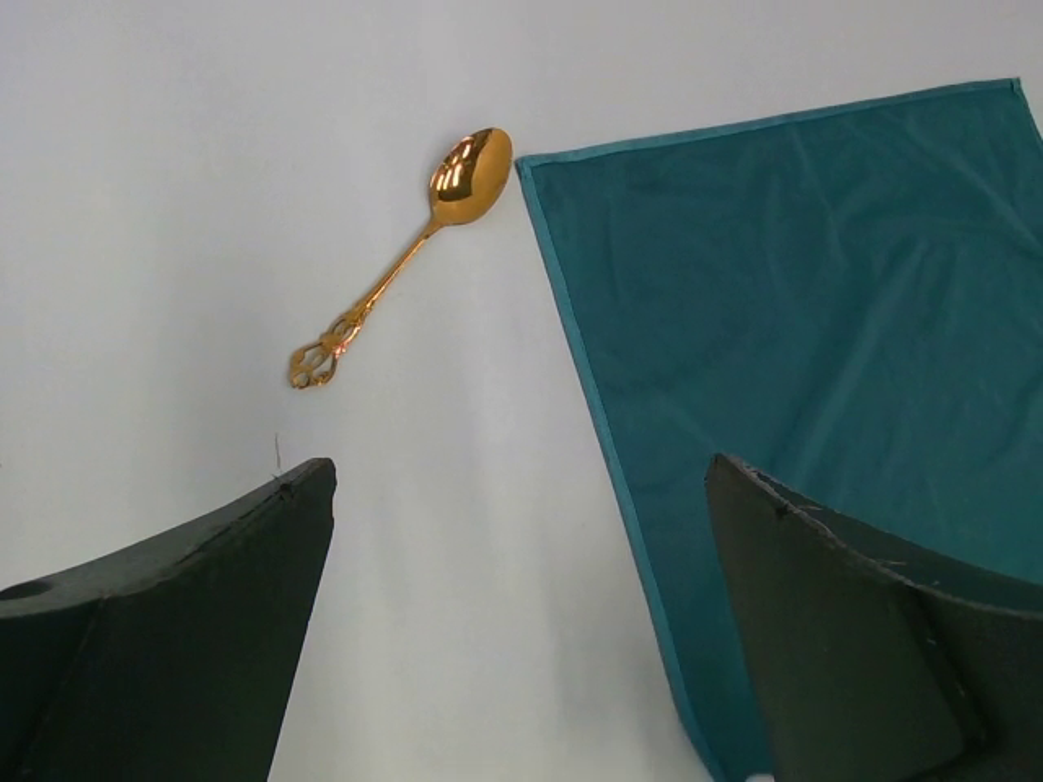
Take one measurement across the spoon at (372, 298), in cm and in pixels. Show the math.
True span ≈ 20.3 cm
Opposite edges: (299, 388), (508, 133)
Apparent span = √((508 - 299)² + (388 - 133)²) = 330 px
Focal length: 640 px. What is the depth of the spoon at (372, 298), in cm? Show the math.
Depth = focal length · true span / apparent span = 640 · 20.3 / 330 = 39.4 cm
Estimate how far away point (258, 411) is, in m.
0.360
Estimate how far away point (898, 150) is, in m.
0.509
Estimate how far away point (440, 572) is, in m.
0.365
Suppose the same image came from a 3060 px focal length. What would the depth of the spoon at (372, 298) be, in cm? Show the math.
Depth = focal length · true span / apparent span = 3060 · 20.3 / 330 = 188.2 cm
